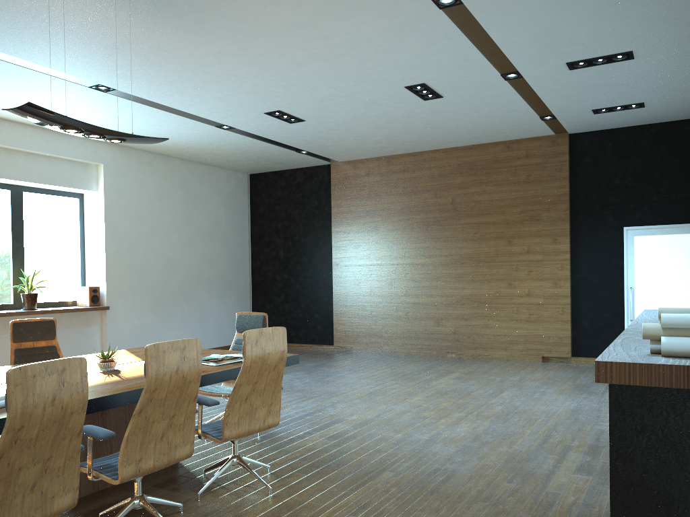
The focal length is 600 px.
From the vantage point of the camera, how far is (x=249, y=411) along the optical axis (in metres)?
4.04

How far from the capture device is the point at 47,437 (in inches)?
100

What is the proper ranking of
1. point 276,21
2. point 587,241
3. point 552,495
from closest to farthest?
point 552,495 → point 276,21 → point 587,241

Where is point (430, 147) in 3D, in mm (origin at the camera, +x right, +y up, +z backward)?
(1501, 2437, -10508)

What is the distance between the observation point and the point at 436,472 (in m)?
4.41

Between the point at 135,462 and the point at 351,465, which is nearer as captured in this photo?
the point at 135,462

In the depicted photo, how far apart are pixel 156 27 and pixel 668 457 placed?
17.5ft

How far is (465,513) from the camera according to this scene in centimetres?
363

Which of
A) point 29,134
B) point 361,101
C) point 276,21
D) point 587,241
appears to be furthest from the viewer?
point 587,241

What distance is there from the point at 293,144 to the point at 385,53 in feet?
13.8

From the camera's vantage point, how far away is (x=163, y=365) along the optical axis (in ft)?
10.4

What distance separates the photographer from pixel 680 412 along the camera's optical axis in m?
1.42

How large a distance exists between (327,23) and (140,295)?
650cm

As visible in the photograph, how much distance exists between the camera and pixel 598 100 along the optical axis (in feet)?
25.6

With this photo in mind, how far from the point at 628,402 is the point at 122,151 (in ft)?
32.5

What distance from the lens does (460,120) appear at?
8.68m

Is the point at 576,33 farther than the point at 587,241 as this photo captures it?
No

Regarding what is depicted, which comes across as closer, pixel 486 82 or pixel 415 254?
pixel 486 82

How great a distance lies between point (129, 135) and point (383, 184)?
7.13 metres

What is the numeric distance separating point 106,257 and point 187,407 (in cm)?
698

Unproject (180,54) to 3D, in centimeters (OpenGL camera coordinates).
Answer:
(-164, 232, -596)

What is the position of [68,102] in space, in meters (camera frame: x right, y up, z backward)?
(-3.48, 2.31, -7.51)

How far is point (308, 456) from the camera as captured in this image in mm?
4867
